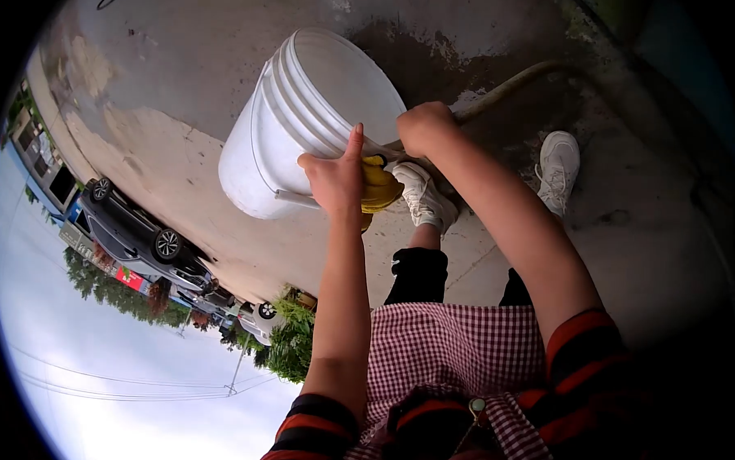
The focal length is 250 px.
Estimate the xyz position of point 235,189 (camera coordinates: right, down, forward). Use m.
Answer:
(-0.283, -0.087, 0.478)

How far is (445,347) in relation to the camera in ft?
1.218

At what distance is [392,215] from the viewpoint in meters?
0.925

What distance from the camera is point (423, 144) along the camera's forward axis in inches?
9.97

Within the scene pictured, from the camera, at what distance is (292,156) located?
0.404 m

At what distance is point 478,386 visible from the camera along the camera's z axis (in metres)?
0.296

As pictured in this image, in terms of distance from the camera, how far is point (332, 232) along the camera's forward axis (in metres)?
0.308

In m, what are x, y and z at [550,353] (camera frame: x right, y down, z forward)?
(0.167, 0.113, 0.162)

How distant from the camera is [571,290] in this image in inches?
6.31

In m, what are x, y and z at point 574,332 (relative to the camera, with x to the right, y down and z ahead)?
(0.177, 0.088, 0.144)

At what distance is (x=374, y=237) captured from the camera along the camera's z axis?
109.8 centimetres

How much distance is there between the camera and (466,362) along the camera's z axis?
12.83 inches
